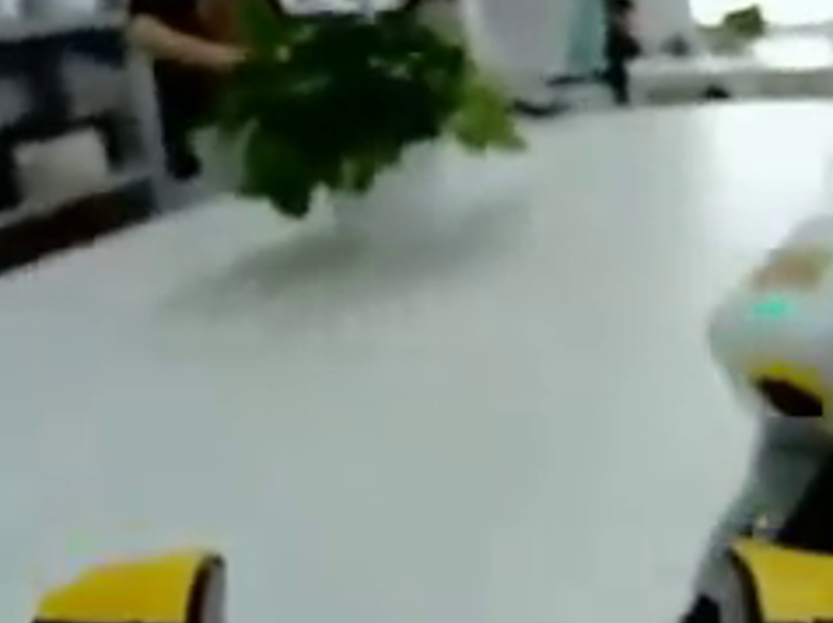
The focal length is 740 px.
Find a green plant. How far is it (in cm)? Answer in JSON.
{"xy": [327, 103], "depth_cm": 75.6}
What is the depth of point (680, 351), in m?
0.513
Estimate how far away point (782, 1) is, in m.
4.536
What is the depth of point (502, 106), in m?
0.870
